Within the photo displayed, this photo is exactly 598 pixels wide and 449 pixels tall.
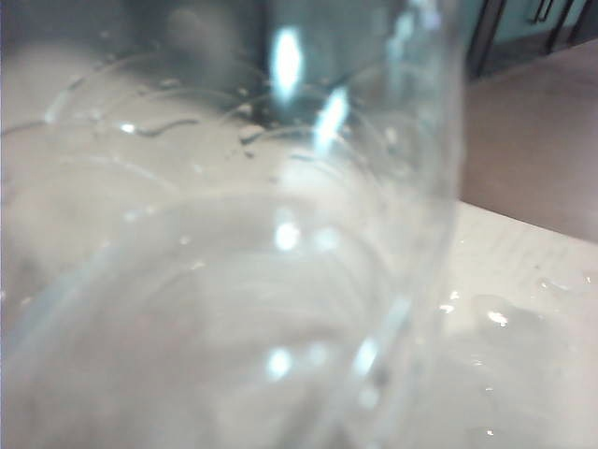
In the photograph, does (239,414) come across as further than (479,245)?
No

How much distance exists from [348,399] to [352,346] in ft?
0.092

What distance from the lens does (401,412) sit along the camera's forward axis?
0.633ft

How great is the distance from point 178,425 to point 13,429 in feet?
0.207

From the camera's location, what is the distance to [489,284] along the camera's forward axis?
0.268 meters

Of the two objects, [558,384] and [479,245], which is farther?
[479,245]

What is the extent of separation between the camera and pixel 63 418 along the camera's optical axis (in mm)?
170

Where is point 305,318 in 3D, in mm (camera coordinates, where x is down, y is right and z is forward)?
(50, 0, 223)

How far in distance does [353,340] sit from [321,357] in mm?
21

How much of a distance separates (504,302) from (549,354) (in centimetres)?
3.8

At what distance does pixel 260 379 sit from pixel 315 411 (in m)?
0.028

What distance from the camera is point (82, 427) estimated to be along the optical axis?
0.169 meters

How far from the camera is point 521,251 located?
0.982 feet

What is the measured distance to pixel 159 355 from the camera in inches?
7.74

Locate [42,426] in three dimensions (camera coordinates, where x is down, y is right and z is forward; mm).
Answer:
(80, -103, 167)

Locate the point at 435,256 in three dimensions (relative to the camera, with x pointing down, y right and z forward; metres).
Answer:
(0.022, 0.088, 0.285)

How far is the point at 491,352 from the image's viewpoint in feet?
0.743

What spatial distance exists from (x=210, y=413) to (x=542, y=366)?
16.9cm

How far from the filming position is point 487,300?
0.256 meters

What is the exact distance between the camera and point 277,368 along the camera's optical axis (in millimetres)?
200

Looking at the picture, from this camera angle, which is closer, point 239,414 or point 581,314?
point 239,414
